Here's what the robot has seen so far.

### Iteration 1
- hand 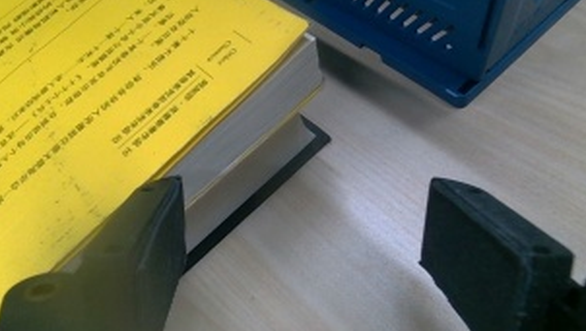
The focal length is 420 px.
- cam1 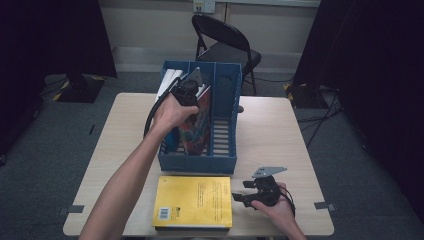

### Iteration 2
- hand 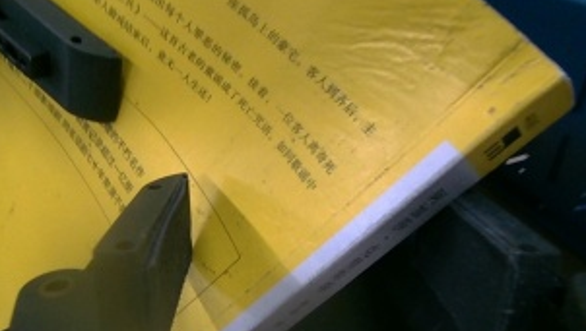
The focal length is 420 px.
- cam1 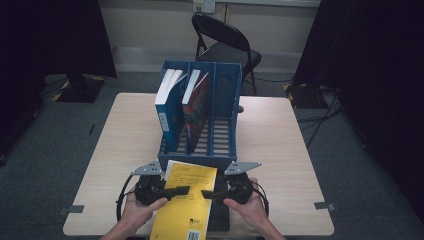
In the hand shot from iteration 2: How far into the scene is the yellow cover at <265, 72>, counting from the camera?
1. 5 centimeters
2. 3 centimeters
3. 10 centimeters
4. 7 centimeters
3
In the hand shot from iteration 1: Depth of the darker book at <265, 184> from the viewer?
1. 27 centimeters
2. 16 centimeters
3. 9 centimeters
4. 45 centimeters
2
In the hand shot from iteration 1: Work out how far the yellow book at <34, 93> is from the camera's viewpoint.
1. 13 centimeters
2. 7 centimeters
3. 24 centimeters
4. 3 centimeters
1
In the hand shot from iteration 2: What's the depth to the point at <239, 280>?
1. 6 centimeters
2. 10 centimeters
2
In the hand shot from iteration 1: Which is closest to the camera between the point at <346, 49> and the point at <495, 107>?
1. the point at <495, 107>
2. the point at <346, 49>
1
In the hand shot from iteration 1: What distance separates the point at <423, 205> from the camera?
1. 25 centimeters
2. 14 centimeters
2
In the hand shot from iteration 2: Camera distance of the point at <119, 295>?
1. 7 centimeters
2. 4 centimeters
1
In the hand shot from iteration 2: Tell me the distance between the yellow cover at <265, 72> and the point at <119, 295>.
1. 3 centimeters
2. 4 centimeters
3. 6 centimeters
3
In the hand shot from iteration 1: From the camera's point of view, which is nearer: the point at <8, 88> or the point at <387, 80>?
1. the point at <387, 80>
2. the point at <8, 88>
2
